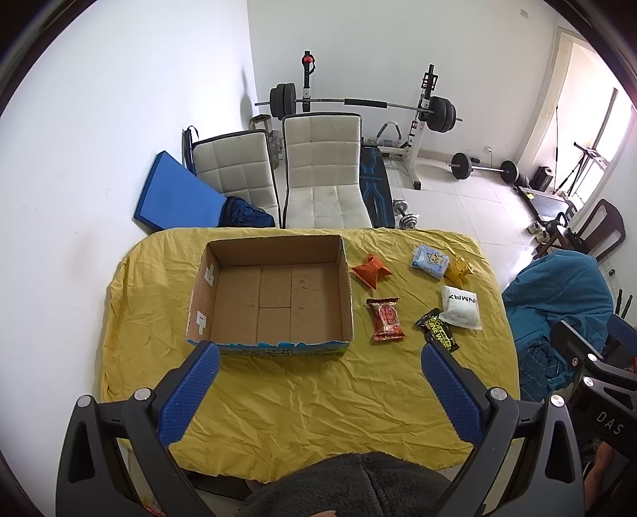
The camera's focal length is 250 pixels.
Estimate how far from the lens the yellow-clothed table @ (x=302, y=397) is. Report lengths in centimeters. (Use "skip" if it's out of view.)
I'd estimate 46.6 centimetres.
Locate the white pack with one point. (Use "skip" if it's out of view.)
(x=460, y=307)
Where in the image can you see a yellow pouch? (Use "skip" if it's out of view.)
(x=457, y=269)
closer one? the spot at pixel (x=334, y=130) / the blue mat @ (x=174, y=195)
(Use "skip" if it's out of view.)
The blue mat @ (x=174, y=195) is nearer the lens.
